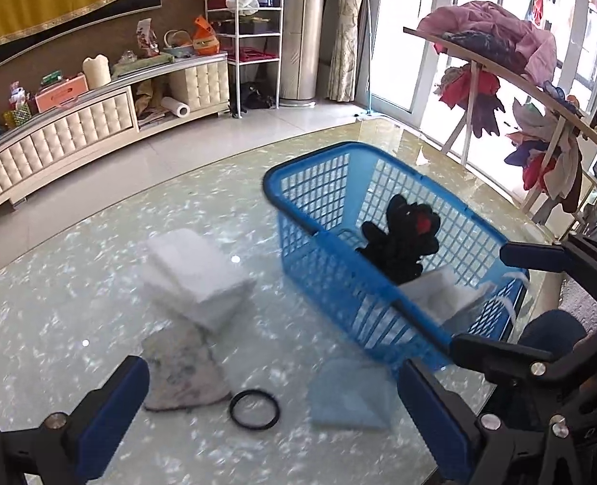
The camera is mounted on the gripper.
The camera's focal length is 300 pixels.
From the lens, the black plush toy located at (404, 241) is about 11 in away.
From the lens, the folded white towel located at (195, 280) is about 11 in away.
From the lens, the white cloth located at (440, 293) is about 10 in away.
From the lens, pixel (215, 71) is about 56 in away.
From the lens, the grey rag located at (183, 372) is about 10 in away.
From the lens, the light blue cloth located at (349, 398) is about 10 in away.
